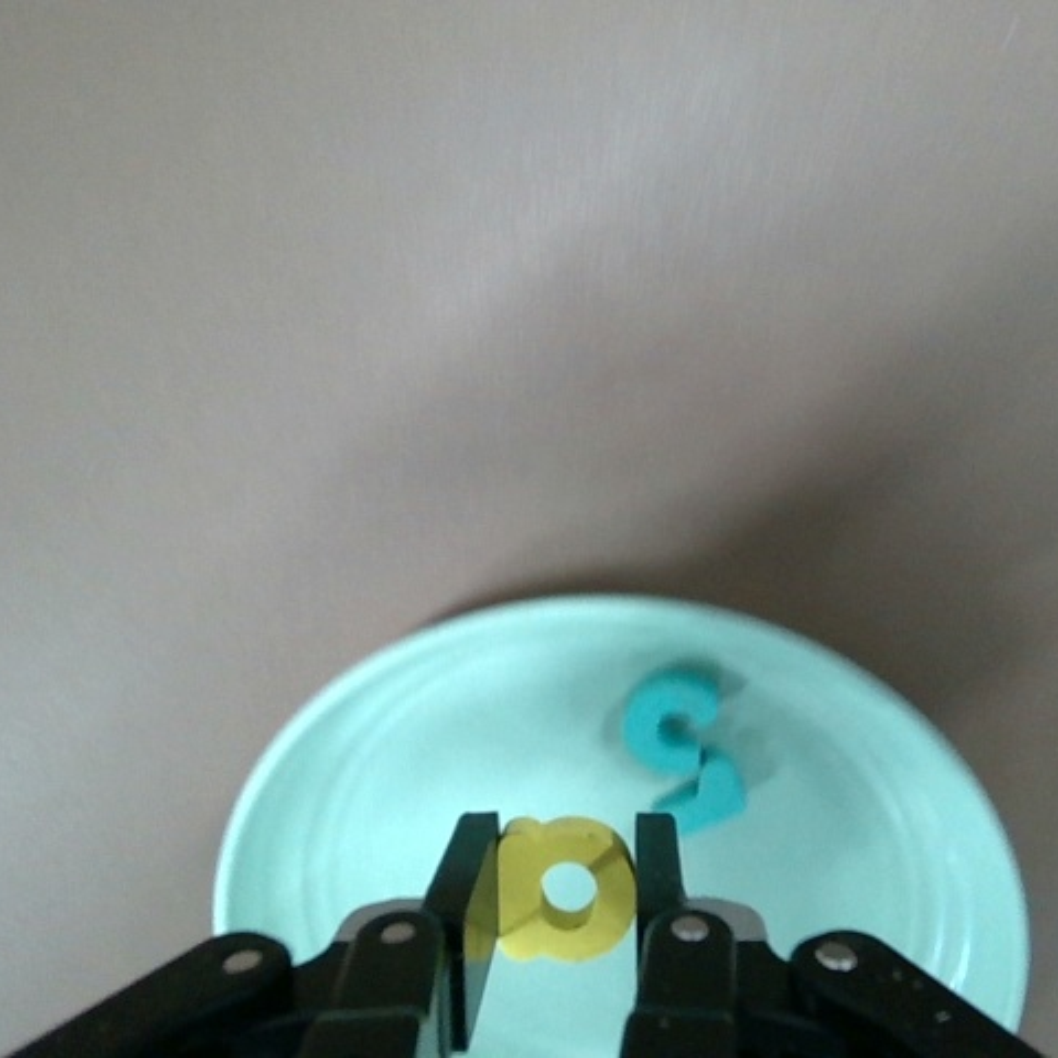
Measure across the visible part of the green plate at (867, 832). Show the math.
Actual size ≈ 16.8 cm
Edge pixels: (260, 758), (1000, 828)
Apparent size = √((1000 - 260)² + (828 - 758)²) = 743 px
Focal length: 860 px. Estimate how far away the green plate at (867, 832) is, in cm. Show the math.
Distance = focal length × actual size / apparent size = 860 × 16.8 / 743 = 19.4 cm
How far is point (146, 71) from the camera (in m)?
0.180
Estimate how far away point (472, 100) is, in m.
0.179
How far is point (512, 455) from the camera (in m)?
0.198
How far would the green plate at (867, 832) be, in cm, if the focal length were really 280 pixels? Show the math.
Distance = focal length × actual size / apparent size = 280 × 16.8 / 743 = 6.3 cm
